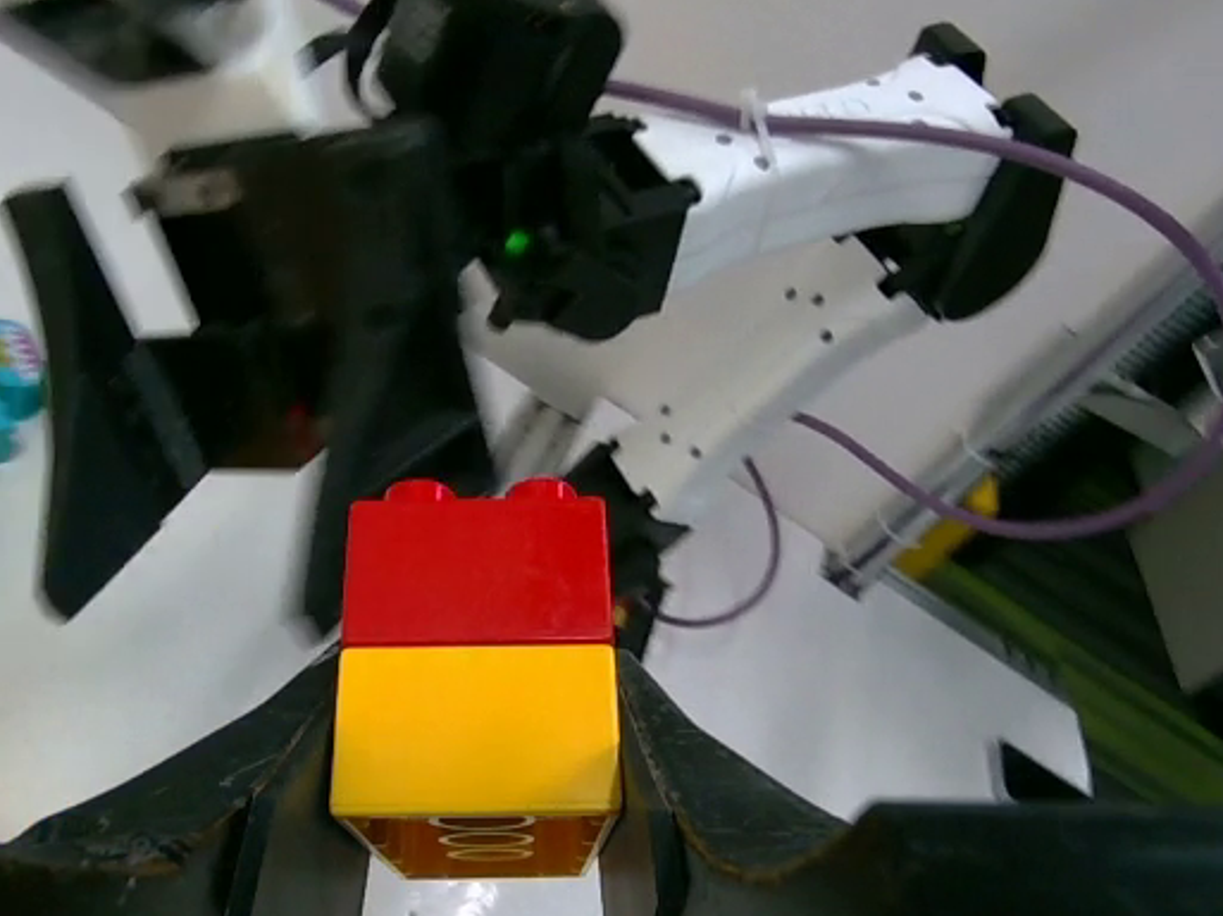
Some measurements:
<question>If this photo were rotated 180 degrees, which would then sit nearer the bottom edge, the red studded plastic brick located at (480, 573) or the yellow plastic brick located at (480, 728)?</question>
<answer>the red studded plastic brick</answer>
<question>Sweeping your gaze up the frame from its lower edge, which would you notice first, the red studded plastic brick located at (480, 573) or the yellow plastic brick located at (480, 728)?</question>
<answer>the yellow plastic brick</answer>
